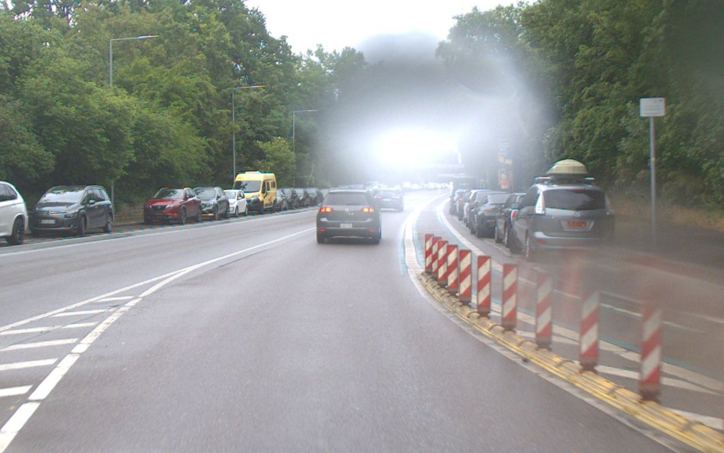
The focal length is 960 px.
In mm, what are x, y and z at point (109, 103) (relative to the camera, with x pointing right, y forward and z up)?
(-10484, 39204, 4861)

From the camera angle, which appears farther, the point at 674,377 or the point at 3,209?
the point at 3,209

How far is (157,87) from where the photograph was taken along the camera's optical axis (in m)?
55.4

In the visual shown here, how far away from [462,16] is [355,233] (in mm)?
42563

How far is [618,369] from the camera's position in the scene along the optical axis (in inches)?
313

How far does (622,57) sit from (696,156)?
1103 centimetres

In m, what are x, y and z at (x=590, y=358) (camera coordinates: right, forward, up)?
(1.74, 7.46, -0.95)

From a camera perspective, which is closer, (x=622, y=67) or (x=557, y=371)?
(x=557, y=371)

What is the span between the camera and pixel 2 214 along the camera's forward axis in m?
25.9

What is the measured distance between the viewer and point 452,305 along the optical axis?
1227 cm

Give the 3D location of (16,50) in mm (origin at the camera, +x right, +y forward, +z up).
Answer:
(-14670, 39827, 7076)

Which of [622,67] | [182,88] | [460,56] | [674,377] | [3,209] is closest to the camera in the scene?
[674,377]

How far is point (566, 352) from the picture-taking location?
7773 millimetres

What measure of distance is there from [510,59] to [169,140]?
2596cm

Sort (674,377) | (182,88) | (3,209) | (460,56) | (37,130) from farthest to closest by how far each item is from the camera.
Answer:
(460,56) > (182,88) > (37,130) > (3,209) > (674,377)

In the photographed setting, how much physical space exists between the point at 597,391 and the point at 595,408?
0.61m

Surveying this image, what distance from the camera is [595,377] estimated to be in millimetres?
7496

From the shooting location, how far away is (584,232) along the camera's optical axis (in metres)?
19.6

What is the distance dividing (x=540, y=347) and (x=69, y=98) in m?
32.0

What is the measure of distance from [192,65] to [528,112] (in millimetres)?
28975

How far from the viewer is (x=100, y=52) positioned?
50.0 m

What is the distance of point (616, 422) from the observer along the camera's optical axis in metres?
6.84

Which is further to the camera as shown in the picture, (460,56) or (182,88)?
(460,56)
